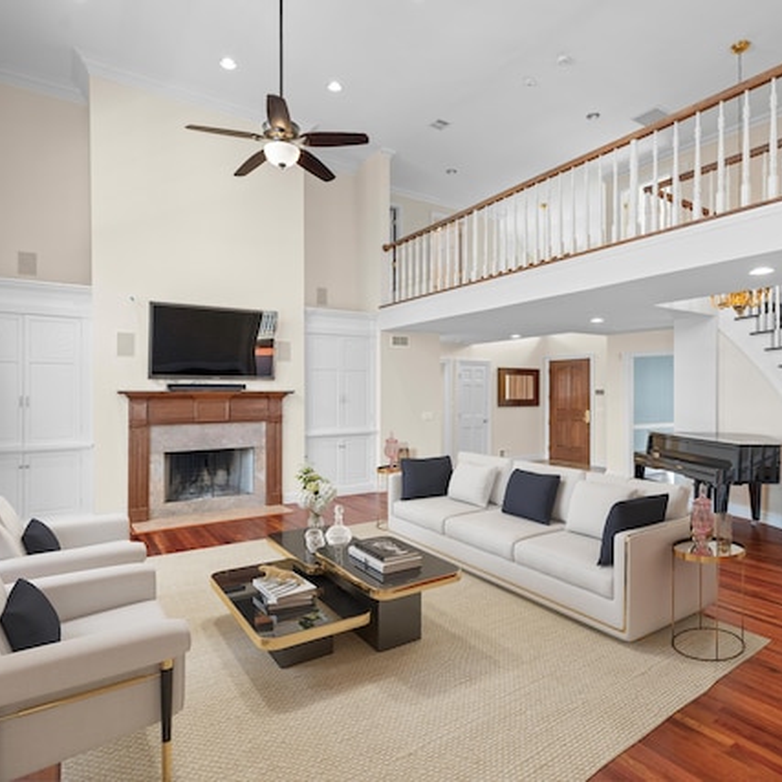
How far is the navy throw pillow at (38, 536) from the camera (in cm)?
309.9
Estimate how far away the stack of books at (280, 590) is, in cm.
290.1
